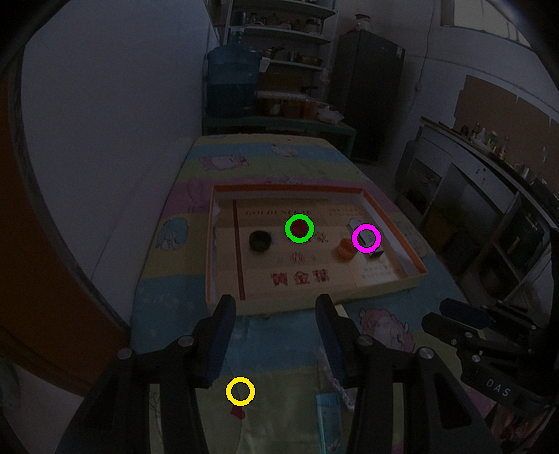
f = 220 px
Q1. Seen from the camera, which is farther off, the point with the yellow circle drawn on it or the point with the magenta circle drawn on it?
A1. The point with the magenta circle drawn on it

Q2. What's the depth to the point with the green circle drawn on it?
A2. 12.5 inches

